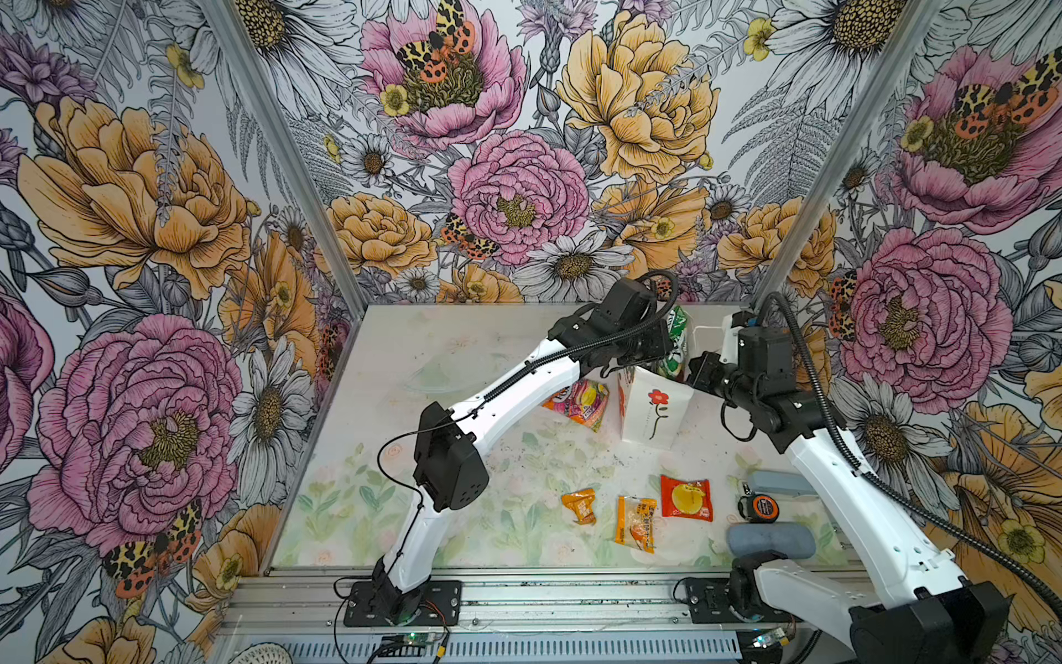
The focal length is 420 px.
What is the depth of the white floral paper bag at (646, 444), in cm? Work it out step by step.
Actual span ≈ 10.4 cm
Edges: (622, 440), (670, 447)
Apparent span = √((670 - 622)² + (447 - 440)²) = 49 px
Distance from the camera = focal length · actual span / apparent span = 420 · 10.4 / 49 = 89.1 cm
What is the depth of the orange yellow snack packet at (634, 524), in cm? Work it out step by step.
Actual span ≈ 7.9 cm
Edges: (614, 524), (655, 525)
Apparent span = √((655 - 614)² + (525 - 524)²) = 41 px
Distance from the camera = focal length · actual span / apparent span = 420 · 7.9 / 41 = 80.9 cm
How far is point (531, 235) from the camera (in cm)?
108.4
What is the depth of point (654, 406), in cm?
81.9
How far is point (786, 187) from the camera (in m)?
1.006
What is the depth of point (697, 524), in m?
0.850
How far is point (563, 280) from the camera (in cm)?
120.3
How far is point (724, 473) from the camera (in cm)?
92.0
